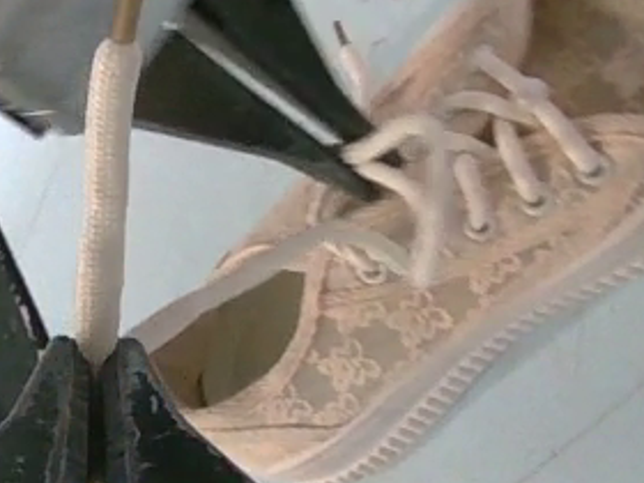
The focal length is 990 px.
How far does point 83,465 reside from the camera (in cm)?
9.6

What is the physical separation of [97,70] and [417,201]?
0.563 ft

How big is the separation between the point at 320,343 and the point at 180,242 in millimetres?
152

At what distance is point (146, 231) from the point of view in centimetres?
44.7

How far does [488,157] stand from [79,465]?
212mm

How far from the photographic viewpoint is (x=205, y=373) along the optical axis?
324 mm

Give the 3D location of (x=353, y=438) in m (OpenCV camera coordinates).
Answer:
(0.008, 0.063, 0.327)

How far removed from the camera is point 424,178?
11.51 inches

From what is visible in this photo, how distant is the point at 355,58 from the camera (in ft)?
1.270

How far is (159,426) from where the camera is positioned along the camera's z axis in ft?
0.336

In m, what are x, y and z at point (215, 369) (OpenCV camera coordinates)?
(-0.036, 0.041, 0.322)

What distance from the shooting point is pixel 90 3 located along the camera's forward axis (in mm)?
133

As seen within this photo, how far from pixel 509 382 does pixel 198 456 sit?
0.837 ft

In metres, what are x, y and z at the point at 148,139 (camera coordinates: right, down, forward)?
(-0.081, -0.047, 0.453)

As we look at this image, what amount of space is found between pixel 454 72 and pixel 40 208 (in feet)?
0.883

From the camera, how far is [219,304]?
0.324m

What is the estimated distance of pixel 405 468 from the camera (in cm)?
35.9

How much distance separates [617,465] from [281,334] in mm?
105
